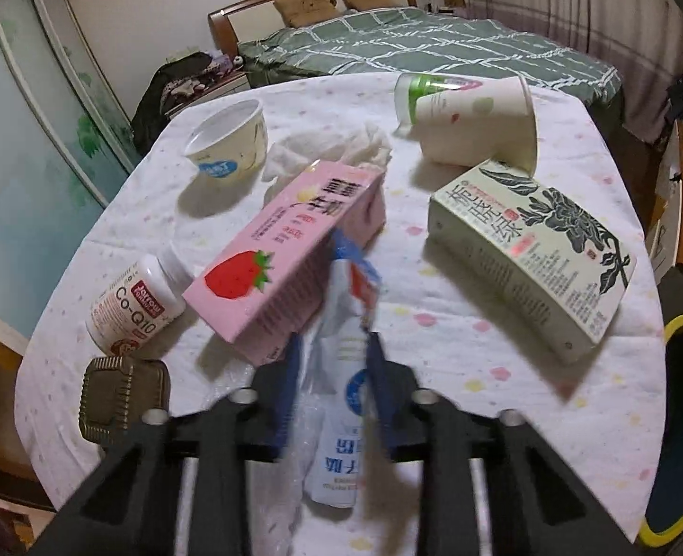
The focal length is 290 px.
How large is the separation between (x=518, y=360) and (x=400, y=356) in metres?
0.061

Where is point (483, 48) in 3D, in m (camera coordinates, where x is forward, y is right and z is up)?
(0.918, 0.682, 1.066)

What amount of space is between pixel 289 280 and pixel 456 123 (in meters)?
0.149

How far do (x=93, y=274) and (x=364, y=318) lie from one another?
29.8 cm

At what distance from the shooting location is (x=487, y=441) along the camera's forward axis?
63mm

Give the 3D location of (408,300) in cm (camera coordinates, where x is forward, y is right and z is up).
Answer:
(15.2, 3.6, -1.2)

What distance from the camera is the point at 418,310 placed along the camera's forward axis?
0.485 feet

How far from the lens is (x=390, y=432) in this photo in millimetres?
69

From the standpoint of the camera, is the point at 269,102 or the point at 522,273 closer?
the point at 522,273

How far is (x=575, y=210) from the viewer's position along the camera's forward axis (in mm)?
124

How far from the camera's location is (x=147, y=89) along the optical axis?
1.348 meters

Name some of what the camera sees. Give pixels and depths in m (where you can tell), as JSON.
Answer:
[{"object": "bin", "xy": [679, 426]}, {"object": "blue-and-white wrapper", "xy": [343, 414], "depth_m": 0.103}, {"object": "table", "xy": [477, 339], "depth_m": 0.132}]

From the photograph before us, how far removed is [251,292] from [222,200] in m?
0.148

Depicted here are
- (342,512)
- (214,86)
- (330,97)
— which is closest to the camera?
(342,512)

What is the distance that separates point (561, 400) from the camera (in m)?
0.103

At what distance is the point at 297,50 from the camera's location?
4.128ft

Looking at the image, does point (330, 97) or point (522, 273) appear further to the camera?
point (330, 97)

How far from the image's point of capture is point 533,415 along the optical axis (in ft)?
0.342
